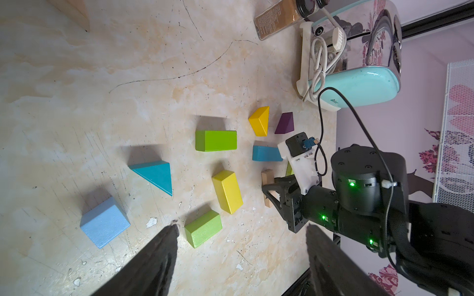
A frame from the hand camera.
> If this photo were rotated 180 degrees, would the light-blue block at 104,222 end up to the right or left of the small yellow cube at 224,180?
Right.
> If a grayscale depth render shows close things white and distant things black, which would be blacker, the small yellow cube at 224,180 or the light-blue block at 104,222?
The small yellow cube.
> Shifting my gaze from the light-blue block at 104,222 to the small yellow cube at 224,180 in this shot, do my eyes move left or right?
Right.
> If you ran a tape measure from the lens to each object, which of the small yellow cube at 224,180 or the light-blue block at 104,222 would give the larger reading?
The small yellow cube.
